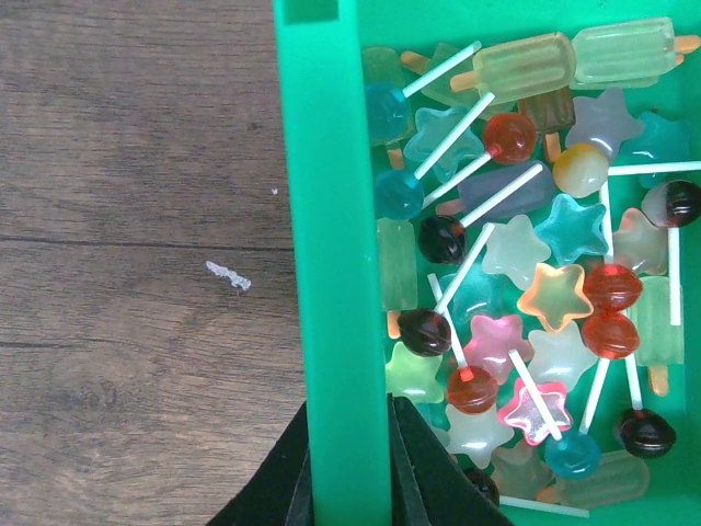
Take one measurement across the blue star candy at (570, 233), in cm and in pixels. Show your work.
Real size ≈ 1.9 cm
Opposite edges: (568, 195), (572, 262)
Size in pixels = √((572 − 568)² + (262 − 195)²) = 67 px
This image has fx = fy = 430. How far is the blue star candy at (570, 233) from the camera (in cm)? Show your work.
Depth = focal length × real size ÷ size in pixels = 430 × 1.9 ÷ 67 = 12.2 cm
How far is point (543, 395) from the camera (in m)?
0.13
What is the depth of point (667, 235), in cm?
12.5
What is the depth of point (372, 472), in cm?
6.3
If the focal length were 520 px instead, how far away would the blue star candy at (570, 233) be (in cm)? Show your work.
Depth = focal length × real size ÷ size in pixels = 520 × 1.9 ÷ 67 = 14.7 cm
